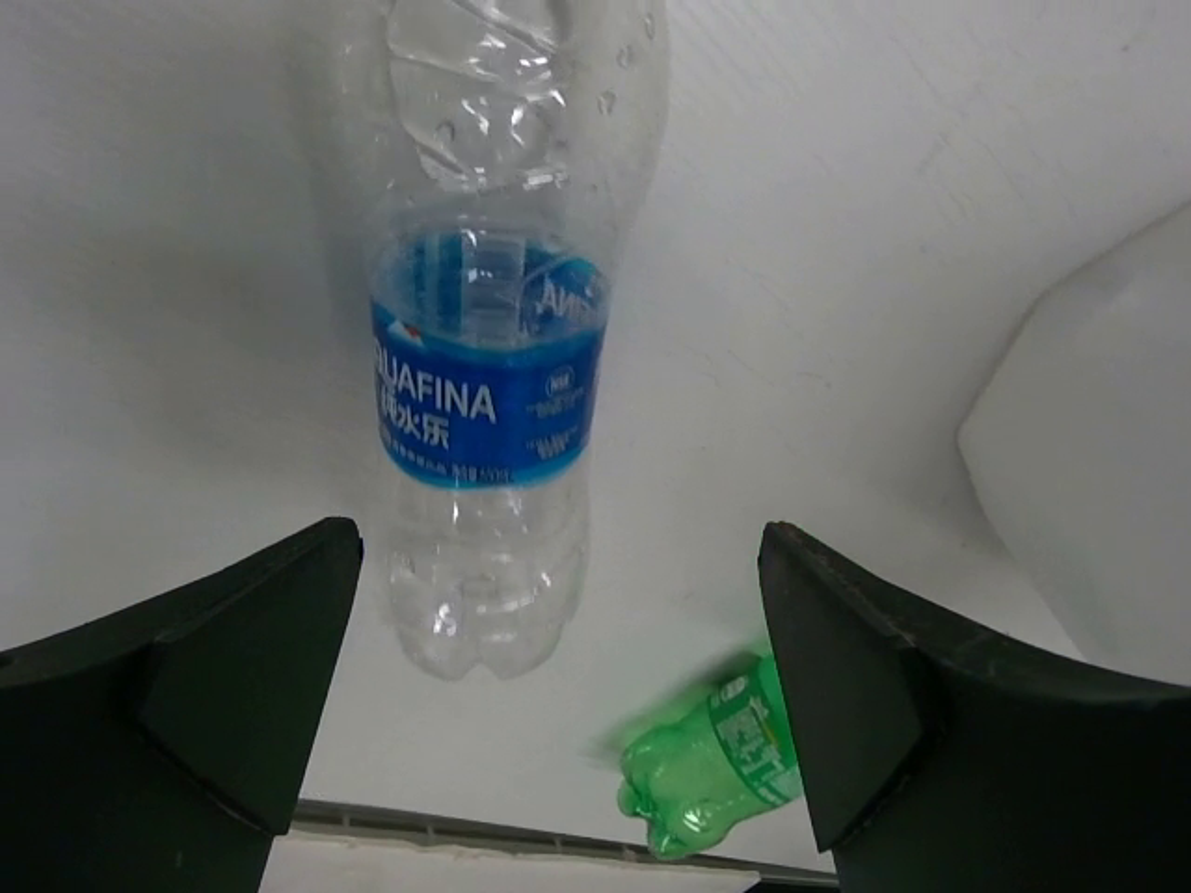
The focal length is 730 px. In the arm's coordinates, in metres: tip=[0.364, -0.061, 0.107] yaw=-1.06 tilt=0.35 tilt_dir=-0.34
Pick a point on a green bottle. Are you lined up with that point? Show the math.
Green bottle: at (709, 771)
Where the gripper would land: (525, 446)
Gap right in the image ≈ 0.082 m
Gap up in the image ≈ -0.228 m
Image right, in the arm's axes = (cos(yaw), sin(yaw)) = (cos(-1.06), sin(-1.06)) = (0.489, -0.872)
Image up, in the arm's axes = (-sin(yaw), cos(yaw)) = (0.872, 0.489)
Move = gap right × image right + gap up × image up = 0.082 × (0.489, -0.872) + (-0.228) × (0.872, 0.489) = (-0.159, -0.183) m
Target = tip + move = (0.364, -0.061) + (-0.159, -0.183) = (0.205, -0.244) m
Distance to move = √((-0.159)² + (-0.183)²) = 0.242 m
Lined up (within 0.02 m)? 0.242 ≥ 0.02, so no
